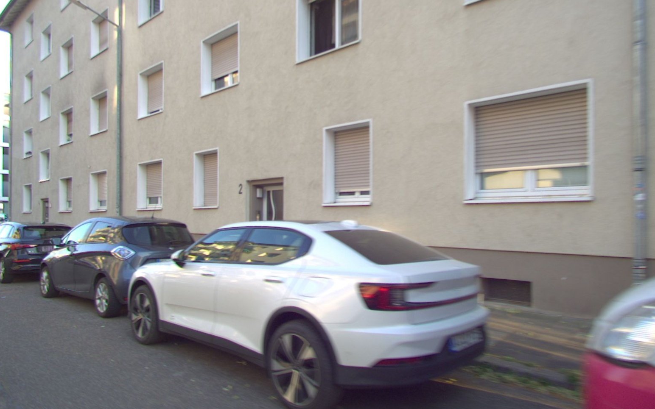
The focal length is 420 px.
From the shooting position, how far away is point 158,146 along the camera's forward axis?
13695 mm

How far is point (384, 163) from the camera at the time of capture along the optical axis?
25.6ft

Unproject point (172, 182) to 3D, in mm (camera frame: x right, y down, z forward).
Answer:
(-4743, -667, 13067)

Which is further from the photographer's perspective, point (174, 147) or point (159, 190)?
point (159, 190)

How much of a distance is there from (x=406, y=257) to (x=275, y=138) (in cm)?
696

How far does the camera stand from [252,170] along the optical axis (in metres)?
10.4

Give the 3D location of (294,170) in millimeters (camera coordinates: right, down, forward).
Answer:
(-717, -735, 9416)

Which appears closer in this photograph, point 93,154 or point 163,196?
point 163,196

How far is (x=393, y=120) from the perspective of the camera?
25.2 ft

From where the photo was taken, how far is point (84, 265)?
670cm

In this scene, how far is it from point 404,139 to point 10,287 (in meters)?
9.06

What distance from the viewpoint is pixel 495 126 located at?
22.2ft

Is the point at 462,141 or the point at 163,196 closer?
the point at 462,141

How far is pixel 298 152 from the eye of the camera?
9.30 m

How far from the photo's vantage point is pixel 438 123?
23.2 feet

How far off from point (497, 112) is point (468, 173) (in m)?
1.04

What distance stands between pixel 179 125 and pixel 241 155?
332cm

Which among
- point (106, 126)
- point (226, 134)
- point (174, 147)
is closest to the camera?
point (226, 134)

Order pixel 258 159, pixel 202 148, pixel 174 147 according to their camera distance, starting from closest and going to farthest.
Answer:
pixel 258 159, pixel 202 148, pixel 174 147

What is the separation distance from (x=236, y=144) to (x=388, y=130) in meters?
4.60

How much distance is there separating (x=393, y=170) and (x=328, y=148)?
1950 millimetres

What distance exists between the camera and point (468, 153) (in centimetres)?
701

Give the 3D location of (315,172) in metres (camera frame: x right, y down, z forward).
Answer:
(-0.25, -0.66, 8.99)
